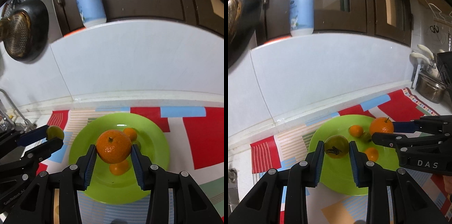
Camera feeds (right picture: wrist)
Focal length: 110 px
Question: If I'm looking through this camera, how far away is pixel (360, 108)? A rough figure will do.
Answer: 35 centimetres

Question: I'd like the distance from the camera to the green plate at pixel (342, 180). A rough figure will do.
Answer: 17 centimetres

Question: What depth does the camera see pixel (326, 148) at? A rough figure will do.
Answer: 12 centimetres

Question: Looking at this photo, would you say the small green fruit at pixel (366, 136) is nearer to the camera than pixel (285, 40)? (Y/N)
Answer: N

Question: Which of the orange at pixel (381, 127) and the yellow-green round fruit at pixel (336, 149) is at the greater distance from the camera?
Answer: the orange

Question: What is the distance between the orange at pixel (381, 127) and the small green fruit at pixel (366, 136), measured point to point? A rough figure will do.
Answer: 11 centimetres

